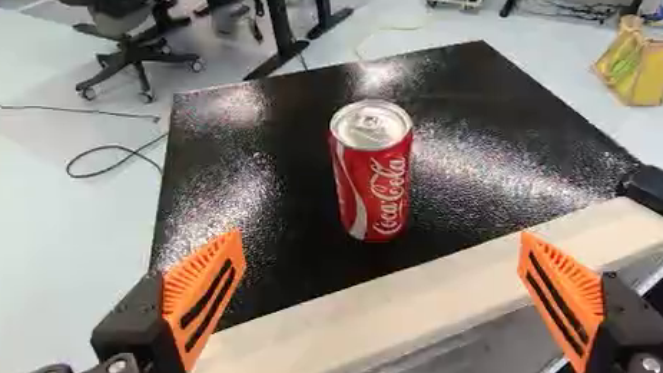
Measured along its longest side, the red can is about 11.5 cm.
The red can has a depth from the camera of 23.0 cm.
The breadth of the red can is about 5.4 cm.
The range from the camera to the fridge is 39.8 cm.
